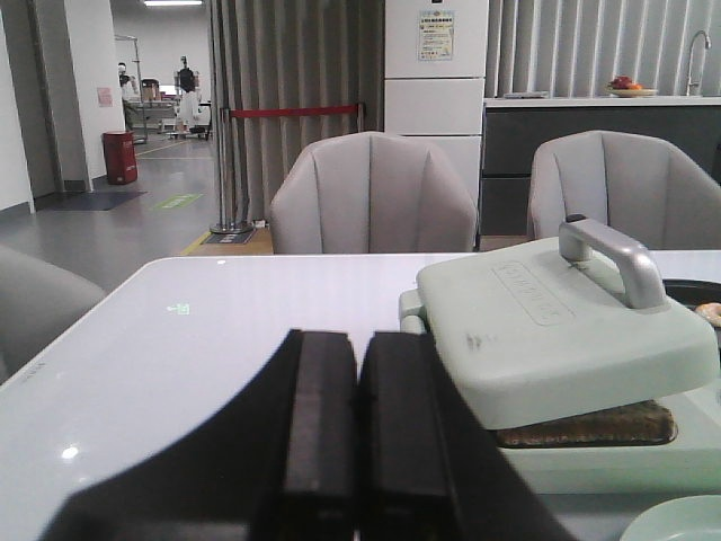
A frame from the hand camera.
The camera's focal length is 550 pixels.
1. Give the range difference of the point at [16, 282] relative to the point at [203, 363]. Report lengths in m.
roughly 0.120m
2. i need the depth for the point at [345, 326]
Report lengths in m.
roughly 0.666m
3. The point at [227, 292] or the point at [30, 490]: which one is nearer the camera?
the point at [30, 490]
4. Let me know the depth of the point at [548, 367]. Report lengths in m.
roughly 0.338m
